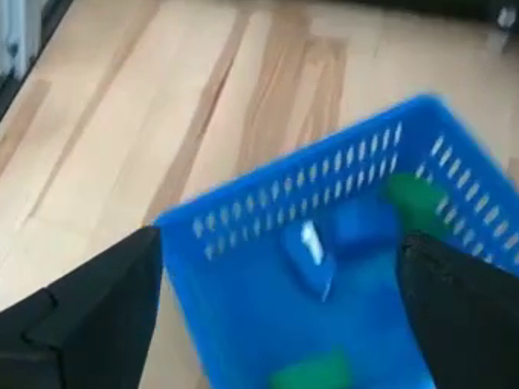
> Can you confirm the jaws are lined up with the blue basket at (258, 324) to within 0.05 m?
nope
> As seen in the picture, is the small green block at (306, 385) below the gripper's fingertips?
yep
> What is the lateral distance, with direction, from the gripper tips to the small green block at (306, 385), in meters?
right 0.019 m
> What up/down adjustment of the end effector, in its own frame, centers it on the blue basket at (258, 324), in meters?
down 0.109 m
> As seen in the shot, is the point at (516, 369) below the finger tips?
yep
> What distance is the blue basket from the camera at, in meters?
~0.254 m
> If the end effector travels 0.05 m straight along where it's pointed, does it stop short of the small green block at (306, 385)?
yep
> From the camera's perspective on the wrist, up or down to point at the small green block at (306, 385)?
down
